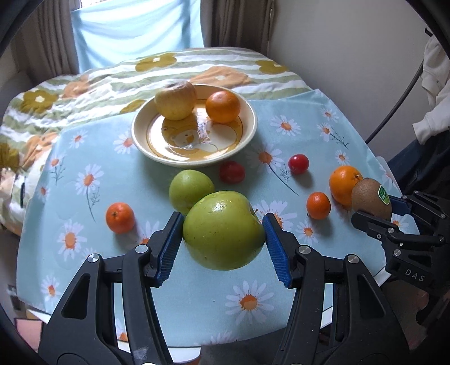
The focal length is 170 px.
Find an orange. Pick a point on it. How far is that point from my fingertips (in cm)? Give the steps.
Where the fingertips would meet: at (223, 216), depth ≈ 13.1 cm
Orange: at (223, 107), depth ≈ 25.5 cm
Forward = object depth - fingertip depth = 25.5 - 13.1 = 12.4 cm
Right of the fingertips ≈ -0.1 cm
Down from the fingertips ≈ -13.4 cm
Distance = √(forward² + right² + down²) = √(12.4² + (-0.1)² + (-13.4)²) = 18.3 cm
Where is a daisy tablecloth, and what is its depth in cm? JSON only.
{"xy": [197, 295], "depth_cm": 15.0}
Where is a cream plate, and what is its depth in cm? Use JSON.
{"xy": [247, 132], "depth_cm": 25.5}
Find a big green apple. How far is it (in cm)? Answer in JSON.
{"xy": [224, 229], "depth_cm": 9.2}
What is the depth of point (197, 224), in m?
0.095
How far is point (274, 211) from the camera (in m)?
0.213
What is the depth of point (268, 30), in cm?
103.5
